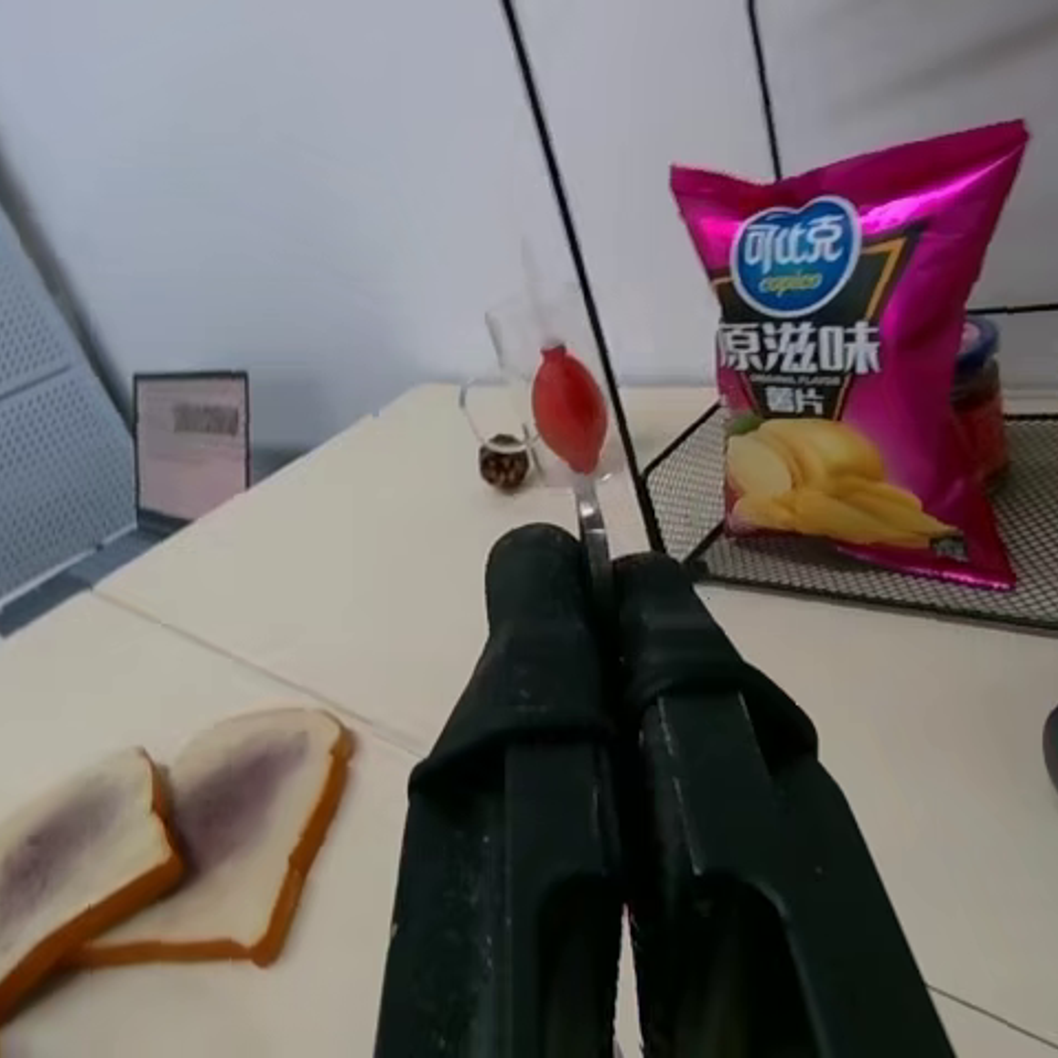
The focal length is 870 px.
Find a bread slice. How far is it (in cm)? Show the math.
Pixel: (256, 783)
Edges: (173, 959), (302, 710)
Span in pixels = sqrt((302 - 173)^2 + (959 - 710)^2) = 280 px
Actual span ≈ 12.7 cm
Depth = focal length * actual span / span in pixels = 870 * 12.7 / 280 = 39.5 cm
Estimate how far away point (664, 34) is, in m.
0.558
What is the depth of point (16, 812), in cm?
44.1
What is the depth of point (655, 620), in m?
0.081
